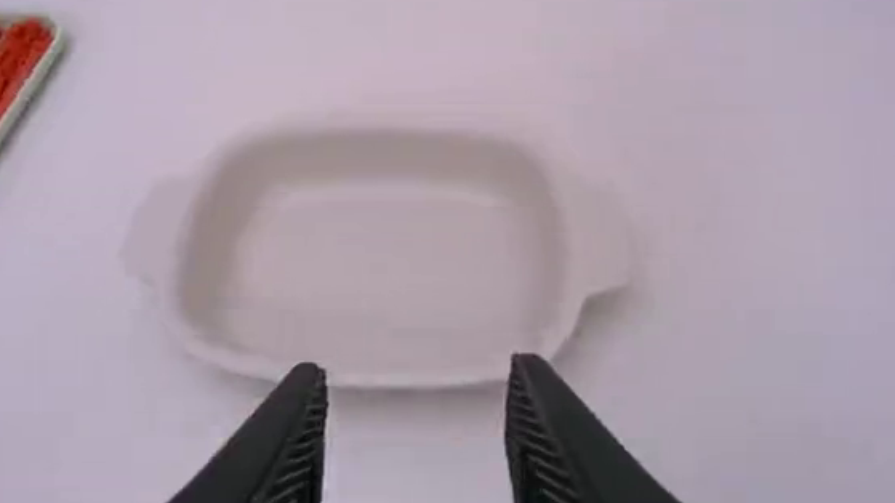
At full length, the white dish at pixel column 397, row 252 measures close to 214 mm.
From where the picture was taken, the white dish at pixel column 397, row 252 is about 335 mm away.
